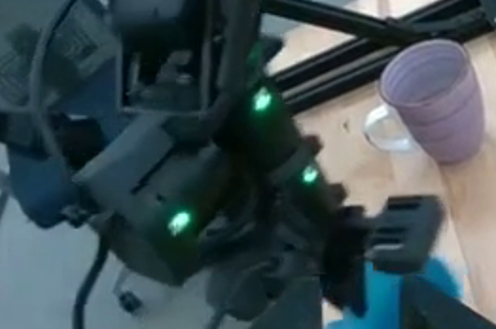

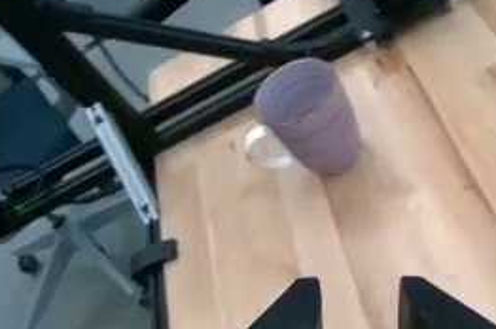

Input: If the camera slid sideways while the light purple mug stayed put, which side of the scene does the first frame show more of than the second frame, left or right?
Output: Left
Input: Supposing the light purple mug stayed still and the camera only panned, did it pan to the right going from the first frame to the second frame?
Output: Yes
